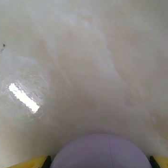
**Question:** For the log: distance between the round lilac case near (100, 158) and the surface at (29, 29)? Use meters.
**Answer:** approx. 0.062 meters

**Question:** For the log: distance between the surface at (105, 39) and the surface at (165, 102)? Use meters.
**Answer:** approx. 0.040 meters

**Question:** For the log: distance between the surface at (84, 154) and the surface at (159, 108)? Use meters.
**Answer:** approx. 0.040 meters

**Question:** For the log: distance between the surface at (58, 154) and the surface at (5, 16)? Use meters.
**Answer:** approx. 0.065 meters

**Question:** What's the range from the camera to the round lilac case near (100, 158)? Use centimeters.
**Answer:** approx. 7.3 centimeters

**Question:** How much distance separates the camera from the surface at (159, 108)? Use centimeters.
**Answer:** approx. 8.4 centimeters

